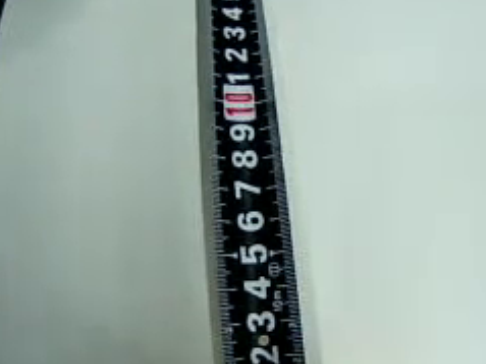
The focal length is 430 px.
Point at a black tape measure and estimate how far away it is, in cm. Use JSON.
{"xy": [257, 301], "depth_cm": 12.2}
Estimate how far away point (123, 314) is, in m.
0.136
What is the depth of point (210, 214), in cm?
14.0
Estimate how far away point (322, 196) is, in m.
0.142
